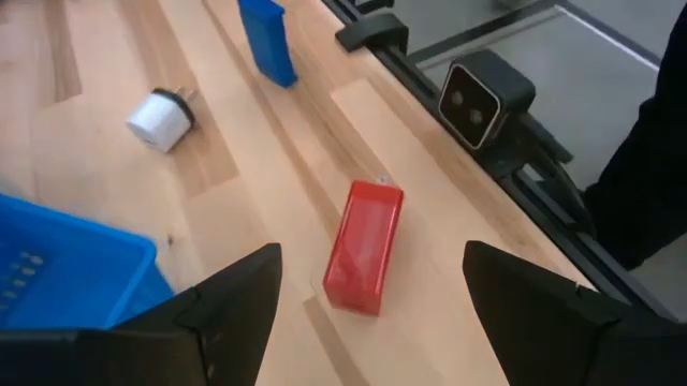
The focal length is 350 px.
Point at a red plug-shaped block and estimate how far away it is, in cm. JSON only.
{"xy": [359, 261], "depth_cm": 15.6}
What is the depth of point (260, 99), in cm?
27.8
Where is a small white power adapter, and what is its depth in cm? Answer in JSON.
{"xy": [161, 121], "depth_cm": 23.7}
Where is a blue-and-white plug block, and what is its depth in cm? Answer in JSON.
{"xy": [265, 42], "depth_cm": 25.0}
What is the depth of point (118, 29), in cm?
34.1
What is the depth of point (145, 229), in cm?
22.3
